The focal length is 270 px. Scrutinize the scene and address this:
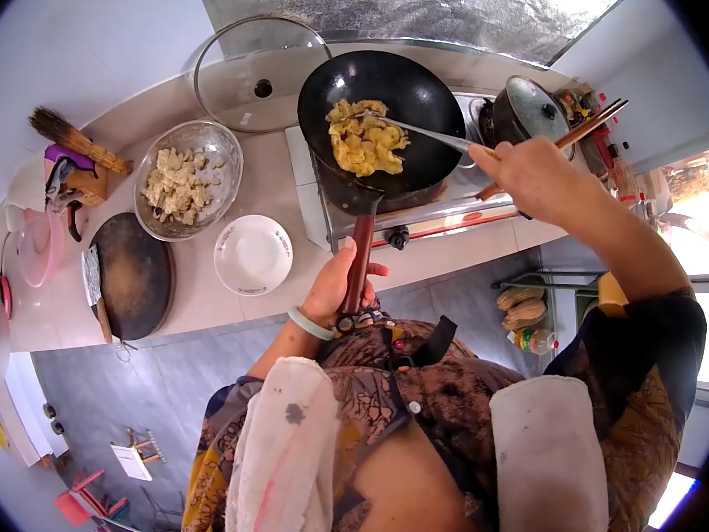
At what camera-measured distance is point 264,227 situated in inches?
23.44

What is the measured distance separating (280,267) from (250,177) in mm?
288

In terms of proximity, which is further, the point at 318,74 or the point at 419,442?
the point at 318,74

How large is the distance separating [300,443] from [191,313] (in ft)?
1.872

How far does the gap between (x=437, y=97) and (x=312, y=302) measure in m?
0.443

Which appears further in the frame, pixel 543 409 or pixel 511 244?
pixel 511 244

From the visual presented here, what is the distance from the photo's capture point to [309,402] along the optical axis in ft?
0.626

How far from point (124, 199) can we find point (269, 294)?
1.703ft

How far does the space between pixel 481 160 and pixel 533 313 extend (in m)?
1.326

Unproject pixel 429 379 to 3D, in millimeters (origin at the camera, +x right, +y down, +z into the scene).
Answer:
(71, 105, 232)

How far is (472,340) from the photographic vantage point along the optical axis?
1353mm

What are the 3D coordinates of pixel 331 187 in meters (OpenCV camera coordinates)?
(-0.046, -0.158, 0.535)

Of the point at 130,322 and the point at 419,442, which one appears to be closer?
the point at 419,442

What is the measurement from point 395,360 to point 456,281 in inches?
44.66

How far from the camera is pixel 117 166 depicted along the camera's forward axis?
1.616ft

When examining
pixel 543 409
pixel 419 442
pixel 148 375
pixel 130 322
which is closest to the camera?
pixel 543 409

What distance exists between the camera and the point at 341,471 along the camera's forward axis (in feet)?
0.528

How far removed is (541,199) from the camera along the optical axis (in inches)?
8.63

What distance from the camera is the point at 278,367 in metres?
0.225

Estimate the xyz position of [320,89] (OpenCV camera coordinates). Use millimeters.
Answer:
(-58, -329, 427)

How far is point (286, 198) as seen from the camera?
637 mm

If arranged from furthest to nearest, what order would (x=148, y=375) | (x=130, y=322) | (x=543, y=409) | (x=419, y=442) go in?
(x=148, y=375), (x=130, y=322), (x=419, y=442), (x=543, y=409)

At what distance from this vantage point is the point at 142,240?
51.7cm
